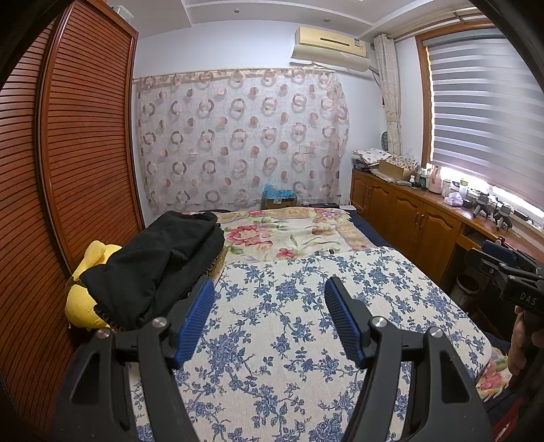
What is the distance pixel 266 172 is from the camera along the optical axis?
7.049 ft

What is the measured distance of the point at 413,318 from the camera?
1.009ft

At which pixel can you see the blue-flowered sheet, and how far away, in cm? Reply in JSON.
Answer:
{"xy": [292, 326], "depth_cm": 33.0}

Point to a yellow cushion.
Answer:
(81, 302)

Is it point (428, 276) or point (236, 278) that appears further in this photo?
point (428, 276)

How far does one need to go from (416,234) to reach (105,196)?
2.05 meters

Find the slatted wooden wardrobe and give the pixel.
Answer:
[78, 143]

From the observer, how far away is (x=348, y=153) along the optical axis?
2.18 metres

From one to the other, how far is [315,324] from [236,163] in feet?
6.43

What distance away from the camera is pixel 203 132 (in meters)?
1.87

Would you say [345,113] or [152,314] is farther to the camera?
[345,113]

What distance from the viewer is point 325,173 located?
2.21m

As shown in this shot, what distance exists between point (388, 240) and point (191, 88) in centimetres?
242.5

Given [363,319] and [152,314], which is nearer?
[363,319]

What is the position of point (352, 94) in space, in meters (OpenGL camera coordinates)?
(0.937, 1.490, -1.902)

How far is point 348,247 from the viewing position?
3.600 ft

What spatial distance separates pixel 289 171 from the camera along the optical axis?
2173 mm

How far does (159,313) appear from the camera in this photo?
0.767ft

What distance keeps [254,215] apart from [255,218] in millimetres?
48

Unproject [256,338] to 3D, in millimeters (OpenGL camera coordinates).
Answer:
(-22, -185, -306)
